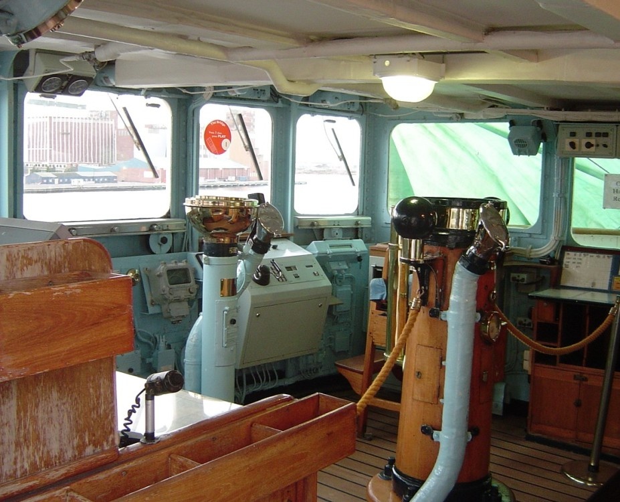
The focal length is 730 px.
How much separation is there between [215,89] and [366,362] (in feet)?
7.66

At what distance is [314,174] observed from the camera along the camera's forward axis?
22.4ft

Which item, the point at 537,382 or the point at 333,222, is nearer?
the point at 537,382

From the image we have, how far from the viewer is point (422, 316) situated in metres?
3.80

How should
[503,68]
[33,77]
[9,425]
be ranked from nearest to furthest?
[9,425] → [503,68] → [33,77]

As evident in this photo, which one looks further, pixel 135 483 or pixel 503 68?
pixel 503 68

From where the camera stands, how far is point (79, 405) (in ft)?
5.12

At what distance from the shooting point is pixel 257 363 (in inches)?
223

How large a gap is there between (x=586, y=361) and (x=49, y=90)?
13.6 ft

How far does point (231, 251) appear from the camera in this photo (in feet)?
14.0

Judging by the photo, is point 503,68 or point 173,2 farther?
point 503,68

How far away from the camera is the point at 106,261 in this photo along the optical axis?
5.35 ft

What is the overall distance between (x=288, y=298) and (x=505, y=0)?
348 centimetres

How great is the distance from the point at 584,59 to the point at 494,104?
8.75ft

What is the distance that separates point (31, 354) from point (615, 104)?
5.41m

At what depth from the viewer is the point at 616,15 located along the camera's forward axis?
6.65 feet

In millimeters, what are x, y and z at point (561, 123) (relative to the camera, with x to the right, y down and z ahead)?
(1980, -1003, 5750)

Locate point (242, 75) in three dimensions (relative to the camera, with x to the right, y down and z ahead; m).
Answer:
(-0.39, -1.02, 4.23)

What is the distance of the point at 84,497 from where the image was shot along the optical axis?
1.40 metres

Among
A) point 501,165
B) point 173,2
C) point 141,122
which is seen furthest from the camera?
point 501,165

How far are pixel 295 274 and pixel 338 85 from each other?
187 centimetres

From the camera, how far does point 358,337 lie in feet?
22.4

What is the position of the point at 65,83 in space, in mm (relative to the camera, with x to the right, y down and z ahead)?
(-1542, -1058, 4613)
